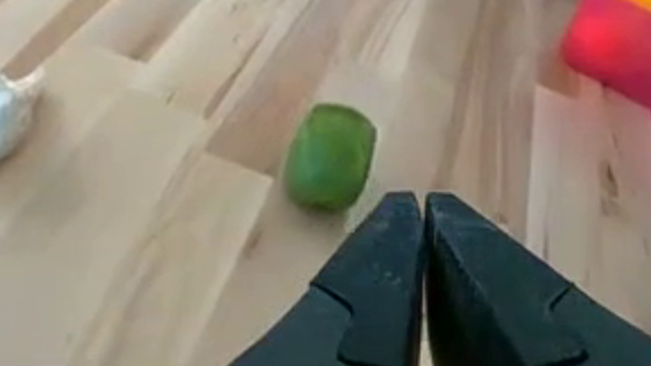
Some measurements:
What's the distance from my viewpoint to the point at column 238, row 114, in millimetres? 391 millimetres
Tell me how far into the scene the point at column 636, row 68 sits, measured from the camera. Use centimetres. 49.2 centimetres
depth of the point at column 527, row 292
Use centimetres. 7.3 centimetres
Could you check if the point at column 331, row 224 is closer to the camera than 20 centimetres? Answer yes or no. no
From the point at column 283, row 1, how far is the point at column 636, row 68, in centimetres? 24.7 centimetres
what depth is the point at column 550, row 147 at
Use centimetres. 44.6 centimetres
